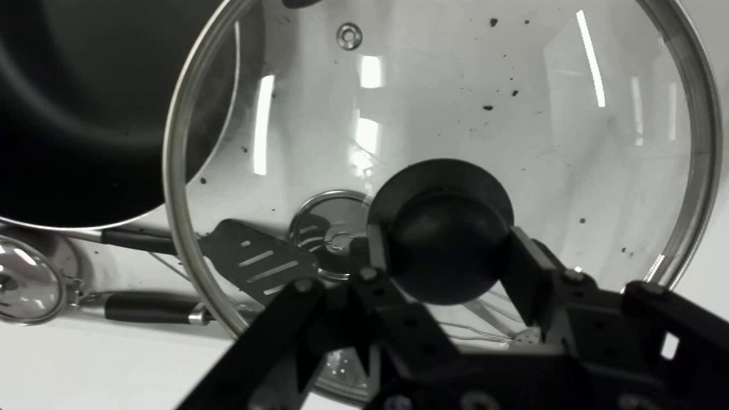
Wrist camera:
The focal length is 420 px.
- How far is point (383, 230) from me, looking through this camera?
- 162 millimetres
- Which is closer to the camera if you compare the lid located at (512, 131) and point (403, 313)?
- point (403, 313)
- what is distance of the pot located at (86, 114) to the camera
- 375 millimetres
